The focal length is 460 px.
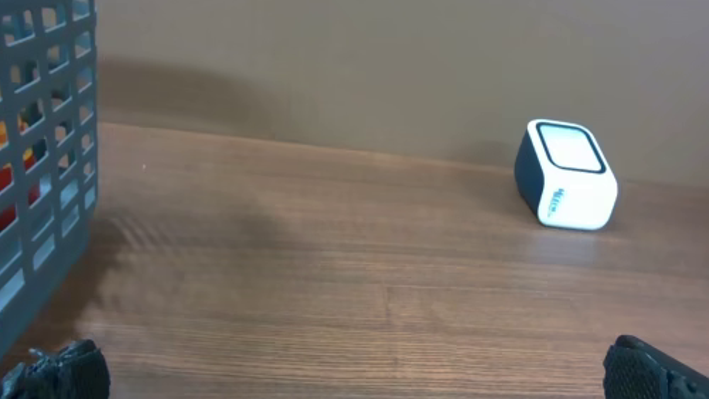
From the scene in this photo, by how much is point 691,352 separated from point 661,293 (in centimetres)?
8.0

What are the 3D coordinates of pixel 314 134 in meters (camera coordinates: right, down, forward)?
(-0.054, -0.088, 0.626)

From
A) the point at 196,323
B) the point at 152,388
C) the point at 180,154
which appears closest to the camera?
the point at 152,388

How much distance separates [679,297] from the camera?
43.3cm

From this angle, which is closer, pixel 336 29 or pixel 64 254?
pixel 64 254

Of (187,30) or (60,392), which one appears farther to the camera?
(187,30)

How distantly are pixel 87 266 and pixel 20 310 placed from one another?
78 millimetres

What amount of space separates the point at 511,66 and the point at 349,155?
0.784 feet

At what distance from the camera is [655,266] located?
1.571 feet

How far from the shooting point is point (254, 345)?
31.6 cm

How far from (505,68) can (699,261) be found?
319 millimetres

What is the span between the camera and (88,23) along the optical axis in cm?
31.6

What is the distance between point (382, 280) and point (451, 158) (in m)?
0.307

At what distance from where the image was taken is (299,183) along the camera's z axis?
526 mm

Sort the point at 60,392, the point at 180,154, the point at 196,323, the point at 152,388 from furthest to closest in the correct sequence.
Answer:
the point at 180,154
the point at 196,323
the point at 152,388
the point at 60,392

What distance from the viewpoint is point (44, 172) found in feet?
0.959

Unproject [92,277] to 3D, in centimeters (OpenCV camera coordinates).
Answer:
(-19.9, 5.9, 35.3)

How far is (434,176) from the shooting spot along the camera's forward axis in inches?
23.26

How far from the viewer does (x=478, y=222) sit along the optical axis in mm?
507

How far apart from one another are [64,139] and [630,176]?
28.11 inches

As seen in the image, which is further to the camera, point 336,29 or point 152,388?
point 336,29

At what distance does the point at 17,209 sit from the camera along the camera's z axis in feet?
0.872

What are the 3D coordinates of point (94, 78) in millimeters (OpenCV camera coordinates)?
(-195, -90, 348)
